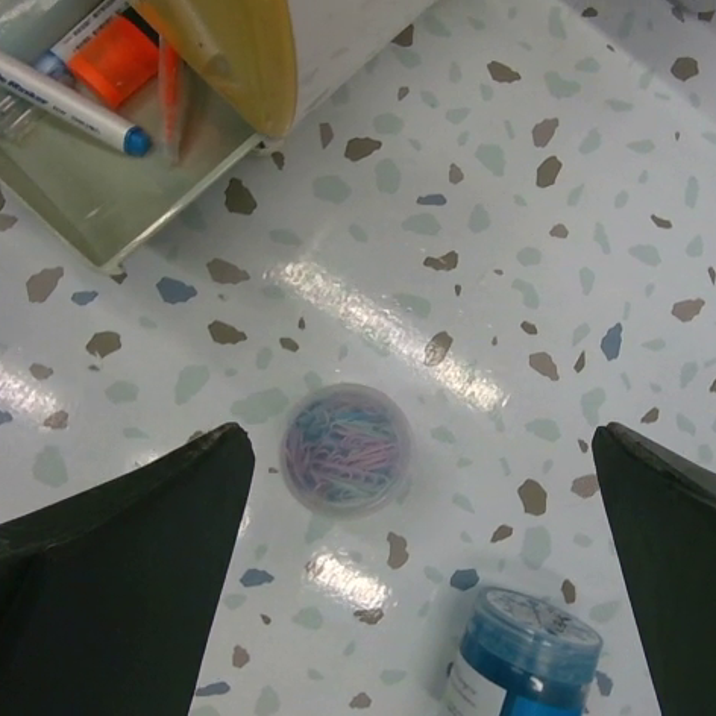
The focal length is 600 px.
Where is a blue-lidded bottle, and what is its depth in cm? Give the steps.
Location: (527, 659)
Endpoints: (460, 648), (589, 684)
Apparent size = sqrt((589 - 460)**2 + (684 - 648)**2) = 134 px
Real size ~ 6.1 cm
Depth = focal length * real size / apparent size = 600 * 6.1 / 134 = 27.3 cm
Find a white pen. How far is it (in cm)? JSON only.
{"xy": [21, 79], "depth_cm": 24.2}
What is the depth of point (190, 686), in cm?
11.2
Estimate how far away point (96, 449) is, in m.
0.286
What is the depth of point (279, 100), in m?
0.182
